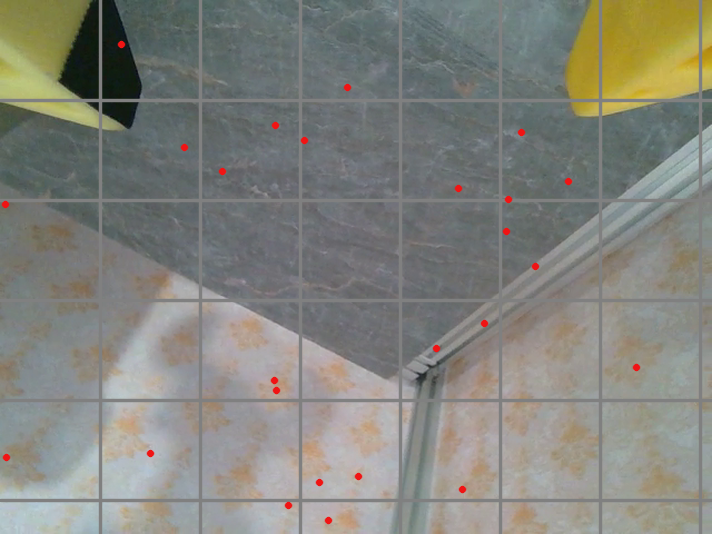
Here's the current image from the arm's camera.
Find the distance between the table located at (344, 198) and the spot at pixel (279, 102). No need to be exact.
They're about 12 cm apart.
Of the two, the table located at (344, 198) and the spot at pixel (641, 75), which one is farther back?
The table located at (344, 198) lies farther out.
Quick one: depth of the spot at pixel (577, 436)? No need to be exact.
41 cm or so.
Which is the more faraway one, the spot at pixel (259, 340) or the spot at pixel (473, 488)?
The spot at pixel (259, 340) sits farther back.
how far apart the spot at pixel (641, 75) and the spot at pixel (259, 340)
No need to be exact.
Best guess: 60 cm.
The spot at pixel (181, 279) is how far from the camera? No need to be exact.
About 63 cm from the camera.
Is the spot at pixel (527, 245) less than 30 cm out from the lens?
No
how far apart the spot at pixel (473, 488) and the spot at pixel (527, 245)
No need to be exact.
My estimate is 29 cm.
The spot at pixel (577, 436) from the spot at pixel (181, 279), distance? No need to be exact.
About 53 cm.
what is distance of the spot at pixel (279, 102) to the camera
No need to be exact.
That's 41 cm.
